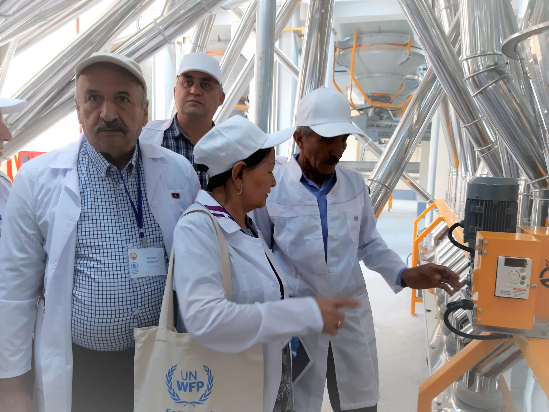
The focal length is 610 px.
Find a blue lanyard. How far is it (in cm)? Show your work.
Location: (139, 204)
Endpoints: (137, 147), (143, 246)
Apparent size = √((143 − 137)² + (246 − 147)²) = 99 px
Physical size ≈ 32.7 cm
Distance from the camera = focal length × physical size / apparent size = 610 × 32.7 / 99 = 201.5 cm
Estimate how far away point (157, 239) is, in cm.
201.4
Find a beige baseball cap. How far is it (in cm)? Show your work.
Location: (113, 61)
Endpoints: (82, 60), (142, 71)
Apparent size = √((142 − 82)² + (71 − 60)²) = 61 px
Physical size ≈ 19.8 cm
Distance from the camera = focal length × physical size / apparent size = 610 × 19.8 / 61 = 198.0 cm
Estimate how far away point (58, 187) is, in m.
1.942
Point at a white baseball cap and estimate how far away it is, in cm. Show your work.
Location: (234, 144)
Endpoints: (194, 156), (292, 127)
Apparent size = √((292 − 194)² + (156 − 127)²) = 102 px
Physical size ≈ 31.5 cm
Distance from the camera = focal length × physical size / apparent size = 610 × 31.5 / 102 = 188.4 cm
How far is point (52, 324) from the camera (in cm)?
190.4
